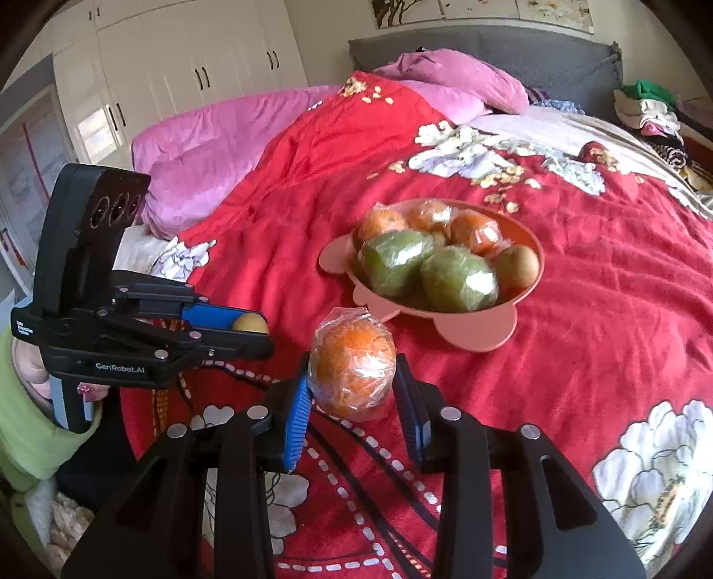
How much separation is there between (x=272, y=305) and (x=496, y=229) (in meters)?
0.17

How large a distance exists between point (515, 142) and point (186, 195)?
59.6cm

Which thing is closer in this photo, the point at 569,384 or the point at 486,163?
the point at 569,384

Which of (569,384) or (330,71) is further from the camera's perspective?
(330,71)

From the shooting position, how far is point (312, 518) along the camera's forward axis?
93mm

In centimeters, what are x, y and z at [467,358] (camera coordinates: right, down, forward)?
(6.1, 3.5, 13.6)

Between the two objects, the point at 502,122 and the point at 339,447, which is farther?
the point at 502,122

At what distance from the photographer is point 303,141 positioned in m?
0.38

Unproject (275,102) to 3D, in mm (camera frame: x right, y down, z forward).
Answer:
(-152, -374, 424)

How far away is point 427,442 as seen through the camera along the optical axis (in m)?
0.07

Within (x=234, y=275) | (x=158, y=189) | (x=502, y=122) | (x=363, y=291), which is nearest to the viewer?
(x=363, y=291)

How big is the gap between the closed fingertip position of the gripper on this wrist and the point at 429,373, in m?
0.04

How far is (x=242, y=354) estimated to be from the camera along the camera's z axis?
148 mm

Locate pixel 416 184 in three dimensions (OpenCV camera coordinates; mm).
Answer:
(72, -124, 287)

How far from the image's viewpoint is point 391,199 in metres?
0.28

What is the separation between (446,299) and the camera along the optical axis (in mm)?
150

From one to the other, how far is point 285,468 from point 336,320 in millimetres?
60

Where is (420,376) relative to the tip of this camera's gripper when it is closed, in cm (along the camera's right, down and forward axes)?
(3.5, 0.8, 1.0)

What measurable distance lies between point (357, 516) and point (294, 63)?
3184 mm

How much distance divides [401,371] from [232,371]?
0.12 meters

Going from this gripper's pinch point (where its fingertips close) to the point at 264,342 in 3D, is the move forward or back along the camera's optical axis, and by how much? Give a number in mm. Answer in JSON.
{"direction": "forward", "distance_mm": 27}

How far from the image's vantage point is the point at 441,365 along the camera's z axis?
139 millimetres

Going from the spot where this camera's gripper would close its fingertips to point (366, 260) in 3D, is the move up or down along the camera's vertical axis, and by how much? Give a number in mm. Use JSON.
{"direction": "up", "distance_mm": 58}

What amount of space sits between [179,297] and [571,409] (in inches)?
9.68

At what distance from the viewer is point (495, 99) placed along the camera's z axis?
2.263 feet

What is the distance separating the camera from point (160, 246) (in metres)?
0.39

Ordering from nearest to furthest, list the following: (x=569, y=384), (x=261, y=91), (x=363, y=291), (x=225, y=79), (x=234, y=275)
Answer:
1. (x=569, y=384)
2. (x=363, y=291)
3. (x=234, y=275)
4. (x=225, y=79)
5. (x=261, y=91)
